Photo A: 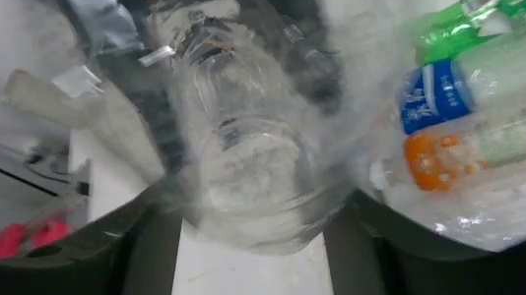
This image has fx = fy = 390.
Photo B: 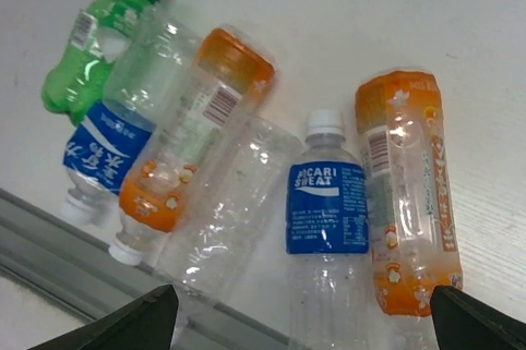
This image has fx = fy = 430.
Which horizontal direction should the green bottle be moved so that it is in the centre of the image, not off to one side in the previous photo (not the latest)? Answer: left
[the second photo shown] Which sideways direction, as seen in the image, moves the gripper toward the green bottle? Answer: left
